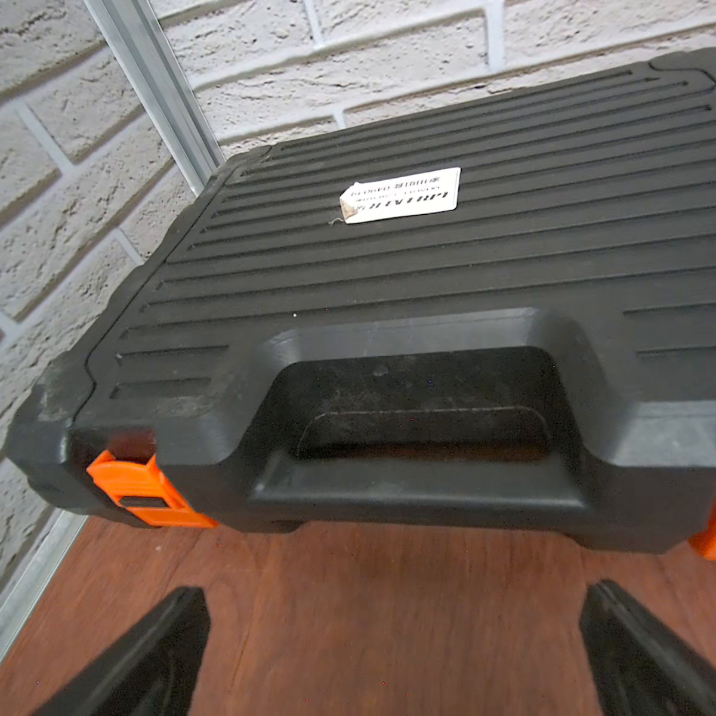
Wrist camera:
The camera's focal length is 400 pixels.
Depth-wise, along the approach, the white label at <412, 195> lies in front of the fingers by 16.1 centimeters.
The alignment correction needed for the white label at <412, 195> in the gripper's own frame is 0.7 centimeters to the right and 6.7 centimeters up.
